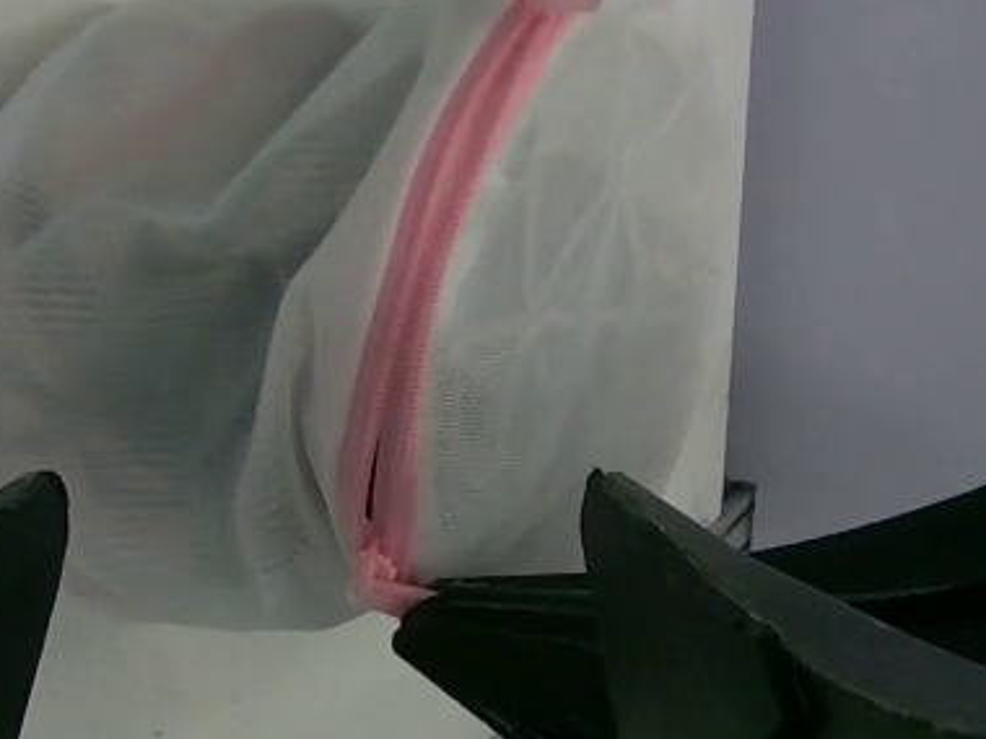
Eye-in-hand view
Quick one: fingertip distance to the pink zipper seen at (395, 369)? About 23 millimeters.
